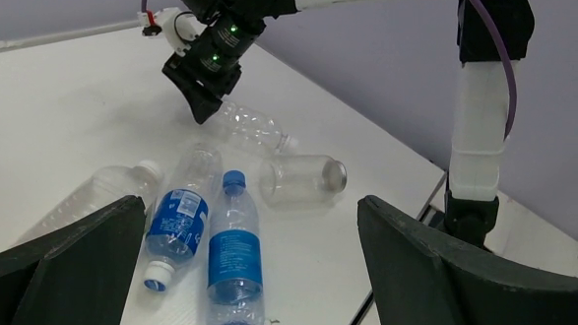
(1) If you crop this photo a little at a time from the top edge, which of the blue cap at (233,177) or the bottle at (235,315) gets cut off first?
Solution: The blue cap
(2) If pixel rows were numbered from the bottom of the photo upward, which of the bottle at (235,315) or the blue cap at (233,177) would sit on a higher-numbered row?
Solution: The blue cap
